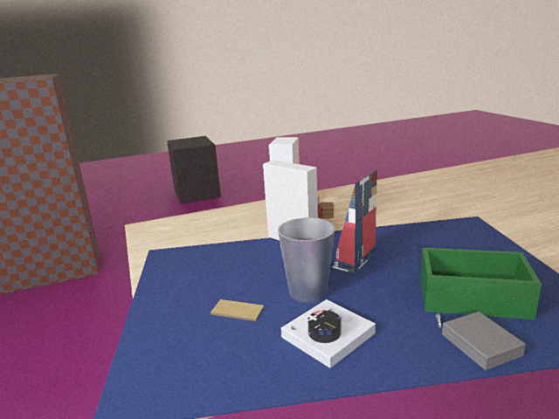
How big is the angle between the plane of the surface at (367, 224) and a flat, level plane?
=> Around 90 degrees.
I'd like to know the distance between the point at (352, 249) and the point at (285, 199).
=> Around 6.5in.
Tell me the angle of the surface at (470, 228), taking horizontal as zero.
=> Around 0 degrees.
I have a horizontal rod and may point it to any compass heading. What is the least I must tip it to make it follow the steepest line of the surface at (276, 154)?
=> Around 90 degrees.
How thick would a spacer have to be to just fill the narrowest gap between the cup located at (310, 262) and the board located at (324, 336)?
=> Around 0.8in.
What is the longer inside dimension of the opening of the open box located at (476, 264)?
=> Around 4.9in.
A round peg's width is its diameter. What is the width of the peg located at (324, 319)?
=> Around 1.6in.
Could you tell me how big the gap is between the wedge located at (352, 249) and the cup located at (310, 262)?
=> Around 1.8in.
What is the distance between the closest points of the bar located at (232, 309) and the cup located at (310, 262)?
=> Around 1.8in.
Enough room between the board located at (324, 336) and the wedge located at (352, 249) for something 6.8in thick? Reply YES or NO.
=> NO.
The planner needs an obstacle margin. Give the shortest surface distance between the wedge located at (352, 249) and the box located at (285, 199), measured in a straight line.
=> Around 2.6in.
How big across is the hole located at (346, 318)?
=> Around 0.6in.
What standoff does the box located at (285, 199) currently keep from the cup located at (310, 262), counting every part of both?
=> Around 3.9in.
